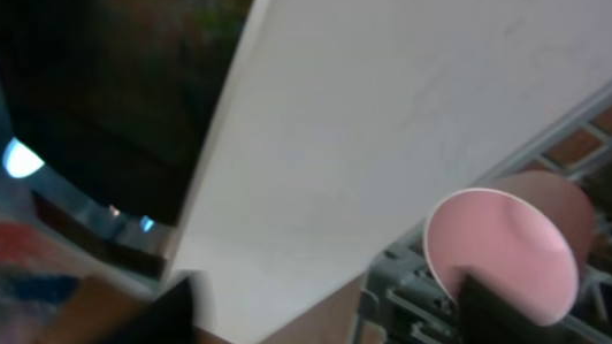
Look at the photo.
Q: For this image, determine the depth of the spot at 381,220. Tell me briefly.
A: The camera is 0.60 m from the spot at 381,220.
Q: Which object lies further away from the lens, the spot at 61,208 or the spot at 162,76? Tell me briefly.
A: I'd go with the spot at 162,76.
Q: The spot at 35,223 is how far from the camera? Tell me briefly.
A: 1.32 m, roughly.
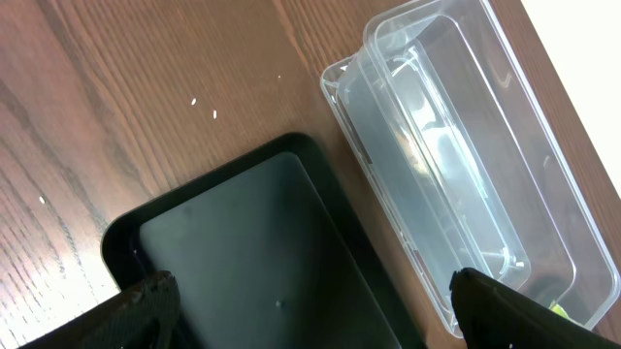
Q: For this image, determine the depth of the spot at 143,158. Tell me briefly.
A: The camera is 0.27 m from the spot at 143,158.
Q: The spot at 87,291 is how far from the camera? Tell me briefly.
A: 0.25 m, roughly.
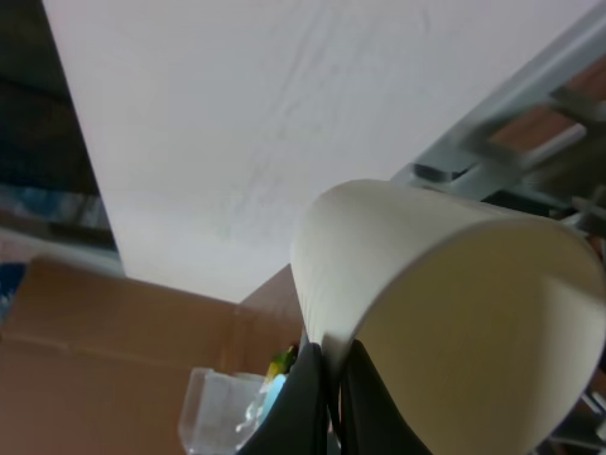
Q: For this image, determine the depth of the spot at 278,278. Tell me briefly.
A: The camera is 0.89 m from the spot at 278,278.
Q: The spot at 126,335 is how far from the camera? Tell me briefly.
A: 1.22 m, roughly.
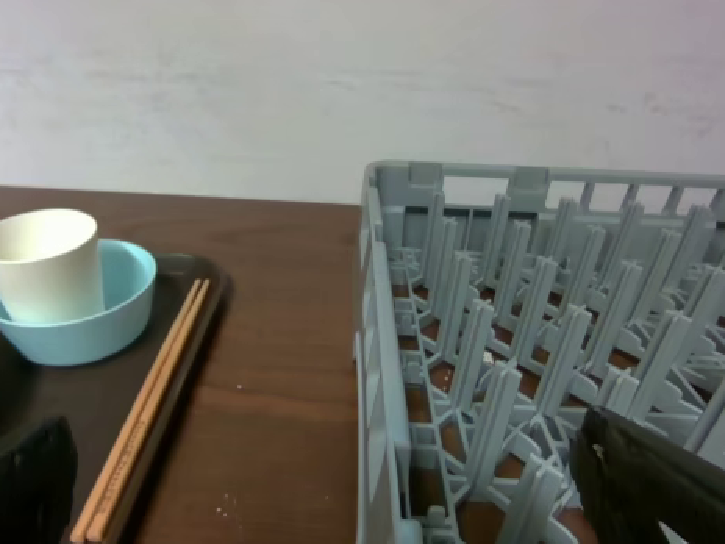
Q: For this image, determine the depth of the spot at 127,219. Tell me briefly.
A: The camera is 0.55 m from the spot at 127,219.
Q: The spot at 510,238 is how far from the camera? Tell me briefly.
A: 0.47 m, roughly.
